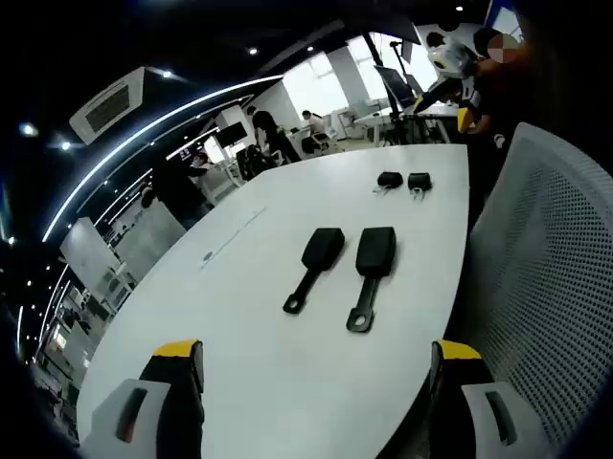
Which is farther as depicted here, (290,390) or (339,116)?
(339,116)

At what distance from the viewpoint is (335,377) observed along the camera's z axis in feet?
0.582

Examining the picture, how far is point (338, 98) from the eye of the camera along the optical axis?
3855 millimetres

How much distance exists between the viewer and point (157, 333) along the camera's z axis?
339 mm

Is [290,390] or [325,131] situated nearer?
[290,390]

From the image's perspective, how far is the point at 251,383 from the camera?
0.198 metres

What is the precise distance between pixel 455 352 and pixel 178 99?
5.286 meters

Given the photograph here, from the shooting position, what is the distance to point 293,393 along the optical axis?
0.576ft

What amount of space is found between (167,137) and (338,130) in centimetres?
475.9

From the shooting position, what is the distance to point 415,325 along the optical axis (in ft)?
0.616

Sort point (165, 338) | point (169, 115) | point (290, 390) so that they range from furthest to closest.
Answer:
point (169, 115) > point (165, 338) > point (290, 390)

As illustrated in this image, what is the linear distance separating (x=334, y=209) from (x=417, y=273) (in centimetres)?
25.4

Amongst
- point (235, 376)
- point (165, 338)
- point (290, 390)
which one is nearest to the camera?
point (290, 390)

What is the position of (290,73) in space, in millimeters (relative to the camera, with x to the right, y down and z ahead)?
(-683, -4505, 3912)

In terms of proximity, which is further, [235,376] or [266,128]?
[266,128]

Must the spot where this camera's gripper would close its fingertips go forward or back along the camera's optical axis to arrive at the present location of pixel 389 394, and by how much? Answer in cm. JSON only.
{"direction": "forward", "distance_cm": 2.7}

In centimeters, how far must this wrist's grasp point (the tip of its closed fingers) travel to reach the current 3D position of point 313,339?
12.3

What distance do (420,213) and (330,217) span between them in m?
0.185

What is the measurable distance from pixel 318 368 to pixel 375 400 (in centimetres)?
7.4

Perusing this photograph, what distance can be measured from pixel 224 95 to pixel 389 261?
613.9 cm

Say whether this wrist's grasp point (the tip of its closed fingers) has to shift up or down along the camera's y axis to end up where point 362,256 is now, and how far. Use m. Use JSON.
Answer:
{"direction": "up", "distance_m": 0.041}

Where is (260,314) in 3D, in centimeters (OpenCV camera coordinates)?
(-8.6, 10.7, 28.9)

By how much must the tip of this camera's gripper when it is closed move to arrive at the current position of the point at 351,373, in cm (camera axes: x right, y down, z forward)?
(3.3, 7.4, 6.0)

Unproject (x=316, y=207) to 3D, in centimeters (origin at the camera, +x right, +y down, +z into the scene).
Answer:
(0.0, -8.8, 49.4)

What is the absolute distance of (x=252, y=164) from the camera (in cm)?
282.4

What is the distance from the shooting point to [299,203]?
1.822ft

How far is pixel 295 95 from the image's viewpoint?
429.1 cm
